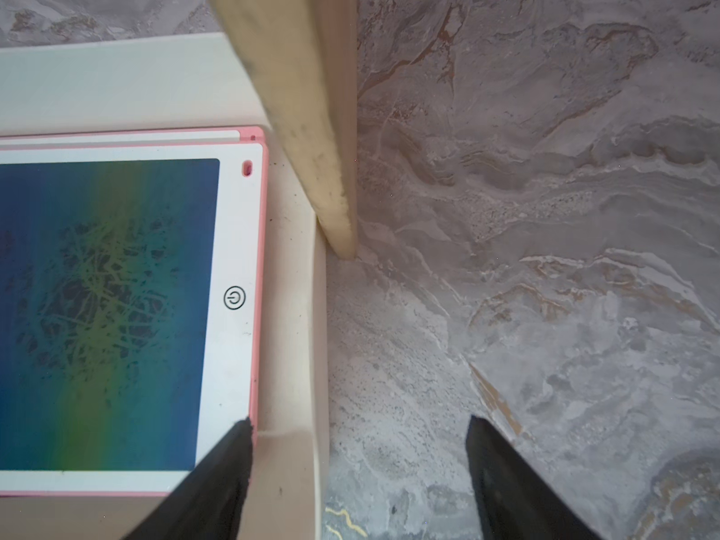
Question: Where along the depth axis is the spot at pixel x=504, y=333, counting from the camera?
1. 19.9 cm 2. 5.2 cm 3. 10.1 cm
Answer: 1

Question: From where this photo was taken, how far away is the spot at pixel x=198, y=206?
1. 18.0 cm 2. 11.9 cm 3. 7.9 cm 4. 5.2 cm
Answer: 1

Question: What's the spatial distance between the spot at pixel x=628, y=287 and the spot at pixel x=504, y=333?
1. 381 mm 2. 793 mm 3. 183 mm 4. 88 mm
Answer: 4

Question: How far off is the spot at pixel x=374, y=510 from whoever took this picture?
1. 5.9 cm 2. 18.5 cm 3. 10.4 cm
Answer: 2

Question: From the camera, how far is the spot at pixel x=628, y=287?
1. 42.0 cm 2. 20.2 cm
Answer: 2

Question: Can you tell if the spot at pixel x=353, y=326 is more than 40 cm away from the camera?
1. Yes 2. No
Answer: 2

